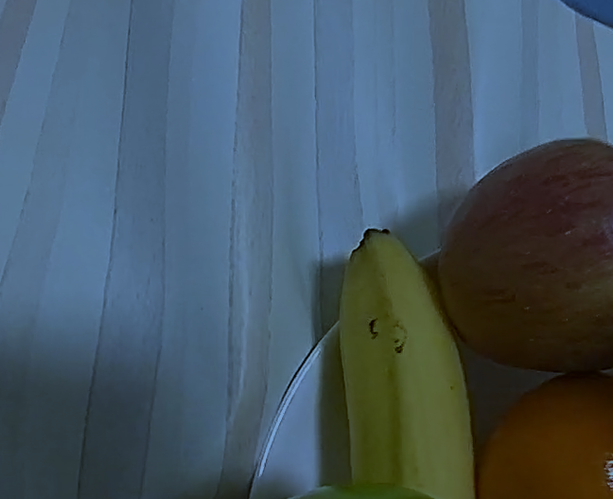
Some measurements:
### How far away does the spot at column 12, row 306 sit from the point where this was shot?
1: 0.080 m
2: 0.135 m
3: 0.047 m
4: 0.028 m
2

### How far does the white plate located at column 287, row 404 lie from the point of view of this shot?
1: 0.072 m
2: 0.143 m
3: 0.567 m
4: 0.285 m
2

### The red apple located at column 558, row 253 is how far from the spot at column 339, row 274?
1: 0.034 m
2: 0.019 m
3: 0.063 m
3

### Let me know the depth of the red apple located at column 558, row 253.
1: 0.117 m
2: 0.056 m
1

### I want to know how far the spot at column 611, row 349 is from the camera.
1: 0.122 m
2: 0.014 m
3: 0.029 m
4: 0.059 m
1

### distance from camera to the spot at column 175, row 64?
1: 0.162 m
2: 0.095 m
1

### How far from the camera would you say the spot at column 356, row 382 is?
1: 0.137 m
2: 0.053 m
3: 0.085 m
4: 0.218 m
1

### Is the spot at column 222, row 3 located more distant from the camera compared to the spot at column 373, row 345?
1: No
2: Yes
2

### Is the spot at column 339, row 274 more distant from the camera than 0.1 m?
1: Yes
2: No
1

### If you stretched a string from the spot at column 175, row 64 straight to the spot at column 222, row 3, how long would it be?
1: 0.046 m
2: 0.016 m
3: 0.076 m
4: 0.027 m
4

